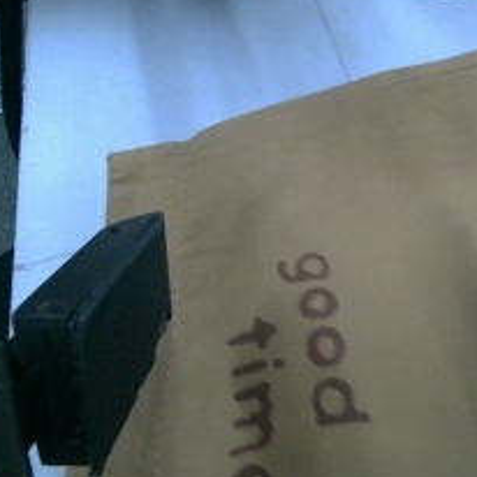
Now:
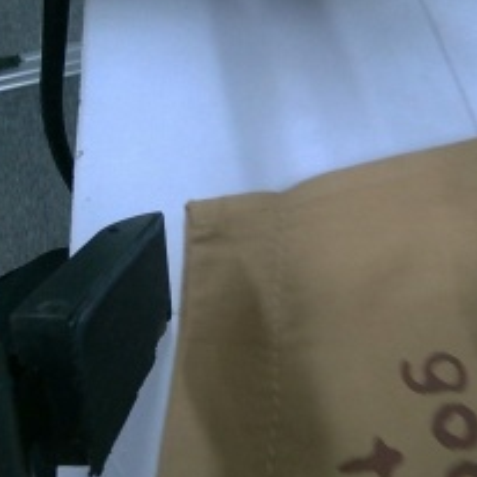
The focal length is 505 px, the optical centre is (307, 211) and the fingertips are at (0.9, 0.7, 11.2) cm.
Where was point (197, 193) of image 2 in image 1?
[117, 147]
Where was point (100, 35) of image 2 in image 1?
[41, 35]
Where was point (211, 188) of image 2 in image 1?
[130, 144]
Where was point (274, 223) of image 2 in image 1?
[178, 165]
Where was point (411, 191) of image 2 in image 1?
[289, 130]
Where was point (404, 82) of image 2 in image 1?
[288, 48]
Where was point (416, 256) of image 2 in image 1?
[291, 181]
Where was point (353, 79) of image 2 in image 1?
[247, 50]
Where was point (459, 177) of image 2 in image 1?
[326, 116]
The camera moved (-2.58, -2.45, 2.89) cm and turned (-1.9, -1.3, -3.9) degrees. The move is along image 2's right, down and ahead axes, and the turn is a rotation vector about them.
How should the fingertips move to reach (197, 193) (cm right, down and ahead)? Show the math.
Same point in image 1: (117, 147)
Lens distortion: small
Corrected for the turn = (117, 147) rotated by (1.9, 1.3, 3.9) degrees = (134, 118)
Parallax in y = 118 - 193 = -75 px
Pixels from centre = 118 - 211 = -93 px
Depth = (focal length * move down - pixels from centre * move ahead) / parallax = (505 * (-2.45) - (-93) * 2.89) / (-75) = (-1237.25 - (-268.77)) / (-75) = -968.48 / (-75) = 12.9 cm
Right of the camera = (x - centre x) * depth / focal length = (197 - 307) * 12.9 / 505 = -2.8 cm
Down from the camera = (y - centre y) * depth / focal length = (193 - 211) * 12.9 / 505 = -0.5 cm
Offset = (right, down, depth) - fingertips = (-2.8, -0.5, 12.9) - (0.9, 0.7, 11.2) = (-3.7, -1.2, 1.7) cm
If I closed now, would that point be between the fingertips? no
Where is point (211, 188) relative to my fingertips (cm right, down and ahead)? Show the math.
Same point in image 1: (130, 144)
Lens distortion: small
Corrected for the turn = (130, 144) rotated by (1.9, 1.3, 3.9) degrees = (147, 116)
Parallax in y = 116 - 188 = -72 px
Pixels from centre = 116 - 211 = -95 px
Depth = (focal length * move down - pixels from centre * move ahead) / parallax = (505 * (-2.45) - (-95) * 2.89) / (-72) = (-1237.25 - (-274.55)) / (-72) = -962.7 / (-72) = 13.4 cm
Right of the camera = (x - centre x) * depth / focal length = (211 - 307) * 13.4 / 505 = -2.5 cm
Down from the camera = (y - centre y) * depth / focal length = (188 - 211) * 13.4 / 505 = -0.6 cm
Offset = (right, down, depth) - fingertips = (-2.5, -0.6, 13.4) - (0.9, 0.7, 11.2) = (-3.4, -1.3, 2.2) cm
If I closed now, would that point be between the fingertips? no
